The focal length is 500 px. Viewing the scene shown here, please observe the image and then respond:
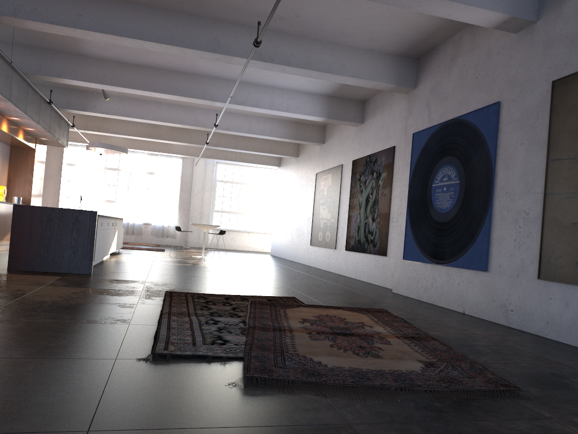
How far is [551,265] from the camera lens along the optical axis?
512 cm

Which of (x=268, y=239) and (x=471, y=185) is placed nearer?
(x=471, y=185)

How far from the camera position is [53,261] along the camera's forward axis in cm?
744

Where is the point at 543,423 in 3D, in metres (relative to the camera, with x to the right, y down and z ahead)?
(1.17, 0.97, 2.49)

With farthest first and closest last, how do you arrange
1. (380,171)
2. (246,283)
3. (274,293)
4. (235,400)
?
(380,171) > (246,283) > (274,293) > (235,400)

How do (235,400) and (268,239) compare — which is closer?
(235,400)

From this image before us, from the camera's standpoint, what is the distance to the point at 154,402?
2351 millimetres

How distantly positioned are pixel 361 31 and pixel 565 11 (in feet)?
9.96

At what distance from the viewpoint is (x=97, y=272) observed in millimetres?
7880

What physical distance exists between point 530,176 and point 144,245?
1599 cm

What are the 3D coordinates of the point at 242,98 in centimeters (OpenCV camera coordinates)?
(-142, -272, 1052)

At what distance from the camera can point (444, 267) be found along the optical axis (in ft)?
23.3

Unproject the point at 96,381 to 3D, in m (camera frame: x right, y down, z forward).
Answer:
(-1.11, 0.79, 2.59)

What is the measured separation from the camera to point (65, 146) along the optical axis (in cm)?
1335

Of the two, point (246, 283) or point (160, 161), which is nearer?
point (246, 283)

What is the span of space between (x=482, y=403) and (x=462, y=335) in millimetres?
2187

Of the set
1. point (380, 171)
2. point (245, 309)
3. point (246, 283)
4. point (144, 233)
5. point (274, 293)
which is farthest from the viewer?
point (144, 233)

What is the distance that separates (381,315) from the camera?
220 inches

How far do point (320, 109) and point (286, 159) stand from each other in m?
7.69

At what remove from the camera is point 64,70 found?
9583 mm

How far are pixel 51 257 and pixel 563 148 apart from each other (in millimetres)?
6954

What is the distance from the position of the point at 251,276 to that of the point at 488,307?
4.67 meters

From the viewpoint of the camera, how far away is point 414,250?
7968 millimetres
